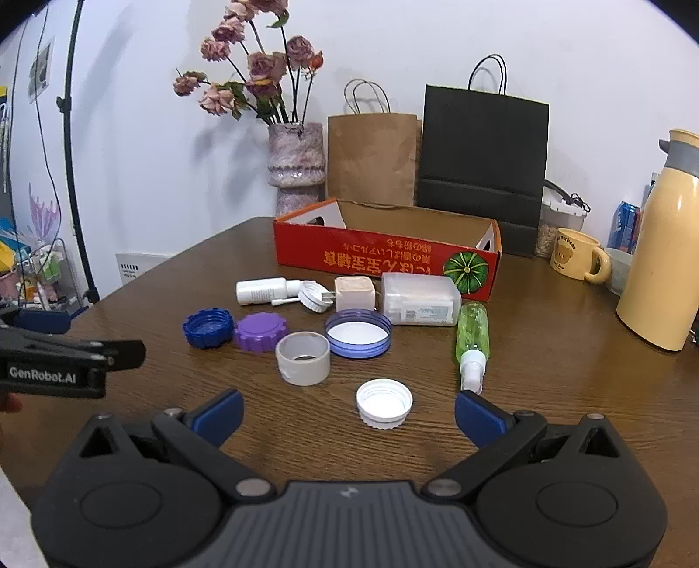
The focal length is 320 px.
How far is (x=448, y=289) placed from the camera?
348 millimetres

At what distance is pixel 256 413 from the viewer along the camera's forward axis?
0.24m

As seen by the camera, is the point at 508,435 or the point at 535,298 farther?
the point at 535,298

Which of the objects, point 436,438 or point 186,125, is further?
point 186,125

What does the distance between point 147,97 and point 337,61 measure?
2.253 feet

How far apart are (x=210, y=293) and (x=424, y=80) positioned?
0.64 m

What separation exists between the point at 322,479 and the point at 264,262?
1.335 feet

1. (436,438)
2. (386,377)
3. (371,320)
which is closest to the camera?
(436,438)

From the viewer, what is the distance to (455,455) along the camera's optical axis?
207 millimetres

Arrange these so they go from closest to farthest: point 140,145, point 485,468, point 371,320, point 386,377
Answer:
point 485,468, point 386,377, point 371,320, point 140,145

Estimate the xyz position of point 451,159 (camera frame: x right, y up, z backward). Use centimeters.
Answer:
(20.0, 31.0, -56.5)

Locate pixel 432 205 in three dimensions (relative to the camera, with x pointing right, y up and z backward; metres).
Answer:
(0.167, 0.225, -0.617)

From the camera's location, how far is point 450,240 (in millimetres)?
606

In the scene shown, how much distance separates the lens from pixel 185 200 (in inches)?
35.78

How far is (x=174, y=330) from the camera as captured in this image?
0.34 m

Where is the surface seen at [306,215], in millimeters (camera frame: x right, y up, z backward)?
(-78, 179, -554)

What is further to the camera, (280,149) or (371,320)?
(280,149)

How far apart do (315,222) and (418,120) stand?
33.9 centimetres

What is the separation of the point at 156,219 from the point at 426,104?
0.96m

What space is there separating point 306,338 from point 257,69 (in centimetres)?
54.1

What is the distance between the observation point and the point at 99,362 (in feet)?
0.41

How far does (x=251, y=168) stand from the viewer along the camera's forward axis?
31.65 inches

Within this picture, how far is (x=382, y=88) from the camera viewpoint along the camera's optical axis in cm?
61.7
